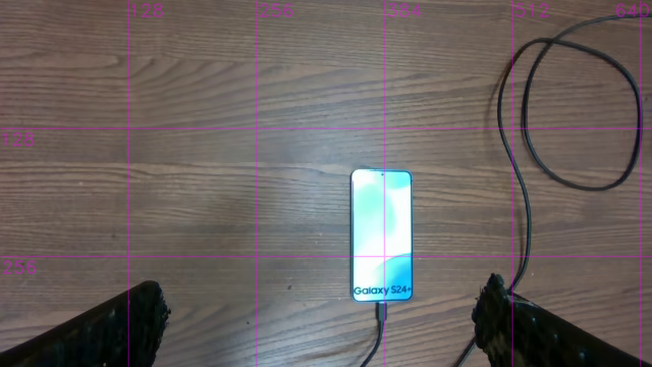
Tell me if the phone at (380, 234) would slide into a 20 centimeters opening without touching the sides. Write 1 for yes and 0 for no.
1
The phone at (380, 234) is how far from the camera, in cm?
Roughly 39.9 centimeters
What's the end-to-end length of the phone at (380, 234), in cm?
Roughly 15.7 centimeters
